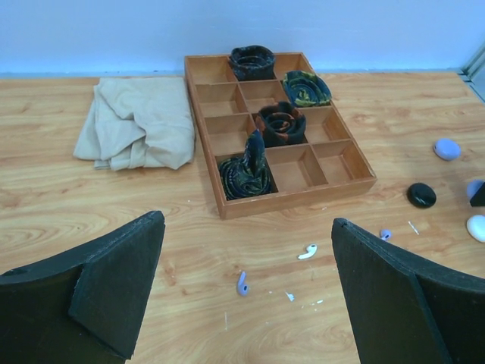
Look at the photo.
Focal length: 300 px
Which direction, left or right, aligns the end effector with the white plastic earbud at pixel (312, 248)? right
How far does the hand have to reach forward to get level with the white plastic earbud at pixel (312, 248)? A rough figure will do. 5 inches
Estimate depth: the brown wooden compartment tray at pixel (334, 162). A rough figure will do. 22 inches
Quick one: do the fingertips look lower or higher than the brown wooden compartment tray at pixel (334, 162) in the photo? lower
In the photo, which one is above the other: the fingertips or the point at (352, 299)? the fingertips
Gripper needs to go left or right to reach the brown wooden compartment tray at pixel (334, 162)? right
